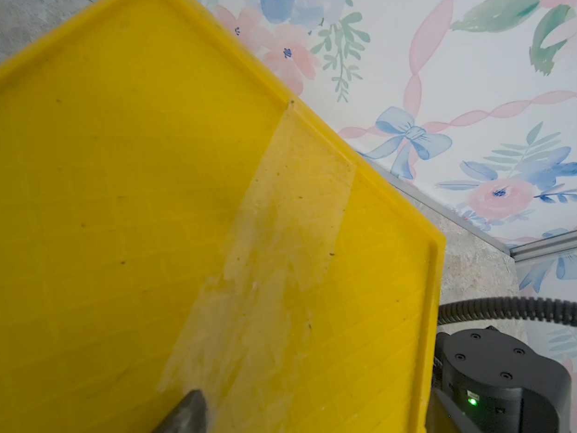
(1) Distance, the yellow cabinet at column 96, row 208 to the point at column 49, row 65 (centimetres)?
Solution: 4.7
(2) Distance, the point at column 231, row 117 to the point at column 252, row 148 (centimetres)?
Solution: 1.6
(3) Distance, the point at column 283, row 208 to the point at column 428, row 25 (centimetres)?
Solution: 35.9
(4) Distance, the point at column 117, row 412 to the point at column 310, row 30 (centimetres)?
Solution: 41.9
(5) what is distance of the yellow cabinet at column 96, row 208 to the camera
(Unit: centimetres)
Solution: 10.7
